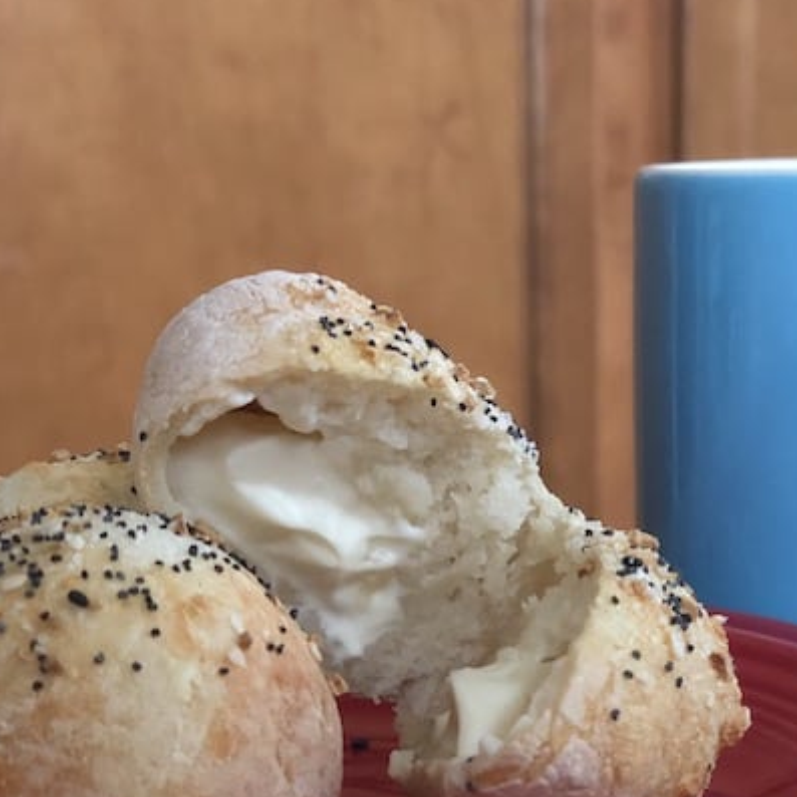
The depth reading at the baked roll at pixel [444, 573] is 0.352 metres.
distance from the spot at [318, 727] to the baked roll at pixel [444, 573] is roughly 0.048 metres
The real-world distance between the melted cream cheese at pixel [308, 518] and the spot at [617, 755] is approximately 0.058 metres.
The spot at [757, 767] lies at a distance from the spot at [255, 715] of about 0.074 metres.
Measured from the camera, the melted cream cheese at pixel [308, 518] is 0.345 metres away.
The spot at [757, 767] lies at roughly 0.344 metres from the camera.
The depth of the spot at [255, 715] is 0.301 metres.
